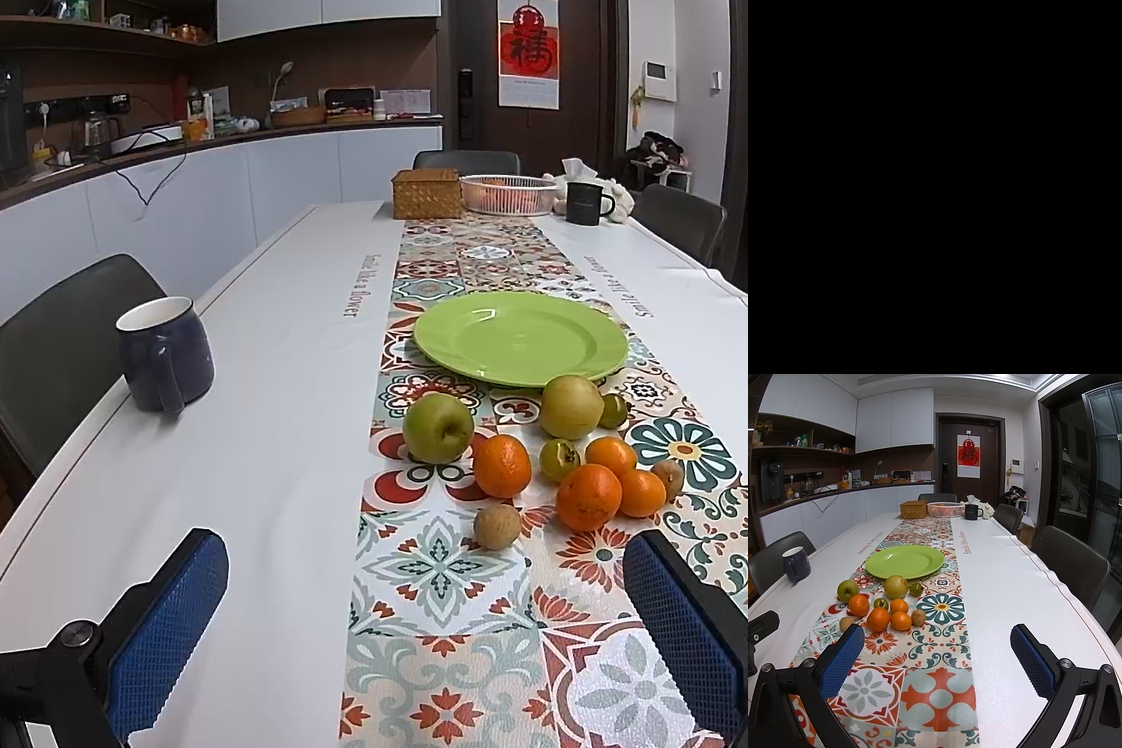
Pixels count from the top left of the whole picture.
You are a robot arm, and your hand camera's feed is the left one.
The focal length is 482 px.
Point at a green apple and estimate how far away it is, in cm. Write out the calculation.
Pixel: (439, 427)
Endpoints: (402, 428), (474, 428)
Span in pixels = 474 - 402 = 72 px
Real span: about 4.9 cm
Distance = focal length * real span / span in pixels = 482 * 4.9 / 72 = 32.8 cm
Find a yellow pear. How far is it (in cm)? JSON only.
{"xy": [572, 407], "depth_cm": 33.4}
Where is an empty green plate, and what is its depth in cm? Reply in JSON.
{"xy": [521, 337], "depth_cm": 50.0}
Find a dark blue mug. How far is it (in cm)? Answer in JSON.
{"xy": [165, 354], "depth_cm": 35.4}
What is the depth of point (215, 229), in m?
1.613
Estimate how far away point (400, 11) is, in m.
1.553
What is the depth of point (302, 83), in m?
1.943
